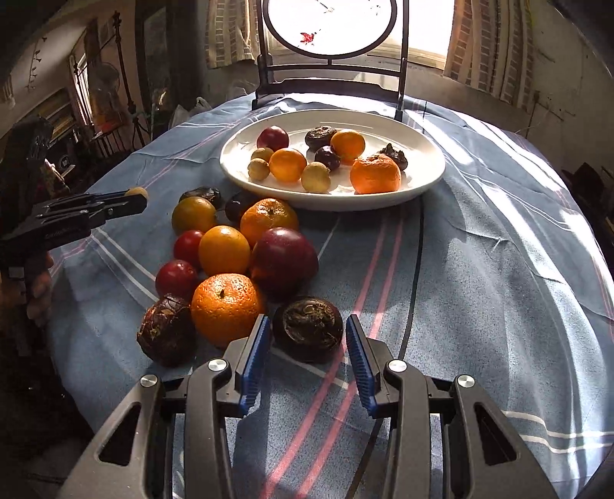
Which is nearer in depth, the point at (479, 201) or the point at (283, 326)? -> point at (283, 326)
Report the depth value at the point at (296, 438). Use centimeters. Roughly is fine. Just the number. -> 9
How far is the point at (479, 201) away from the point at (296, 438)? Use centimeters. Roughly is fine. Just the number. -> 26
Would you say the point at (354, 222) or the point at (177, 244) is farther from the camera? -> point at (354, 222)
I want to know how far the point at (177, 244) is from the point at (309, 111). Use centimeters. Roughly is fine. Just the number. -> 29
Estimate the distance from the camera to the point at (309, 111). Use centimeters. Roughly is fine. Just the number. -> 32
How far does the camera sit from the point at (246, 177)? Use centimeters. Roughly is fine. Just the number. -> 23
Using depth, how far is the point at (354, 222) from the point at (246, 177)? Use centimeters. Roughly is fine. Just the number. -> 12
